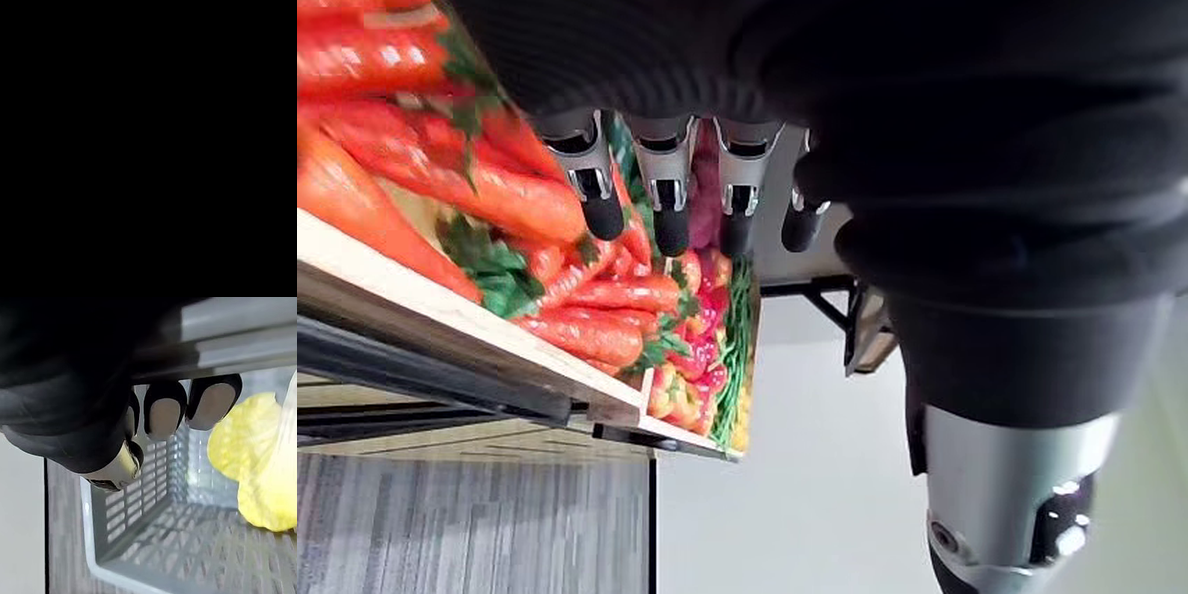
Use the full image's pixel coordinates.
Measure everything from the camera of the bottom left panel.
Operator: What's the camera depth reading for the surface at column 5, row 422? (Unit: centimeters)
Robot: Its depth is about 5.8 cm.
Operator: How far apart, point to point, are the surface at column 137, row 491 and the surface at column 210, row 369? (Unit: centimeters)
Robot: roughly 23.7 cm
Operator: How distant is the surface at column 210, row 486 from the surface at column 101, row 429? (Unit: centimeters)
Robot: About 31.9 cm, straight-line.
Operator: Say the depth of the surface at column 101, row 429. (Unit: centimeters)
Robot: It's roughly 6.9 cm from the lens.
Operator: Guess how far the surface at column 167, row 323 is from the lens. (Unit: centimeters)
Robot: The surface at column 167, row 323 sits about 6.5 cm away.
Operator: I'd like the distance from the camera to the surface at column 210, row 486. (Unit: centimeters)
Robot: Maybe 36.1 cm.
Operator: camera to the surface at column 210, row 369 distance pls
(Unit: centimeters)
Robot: 7.6 cm, roughly.
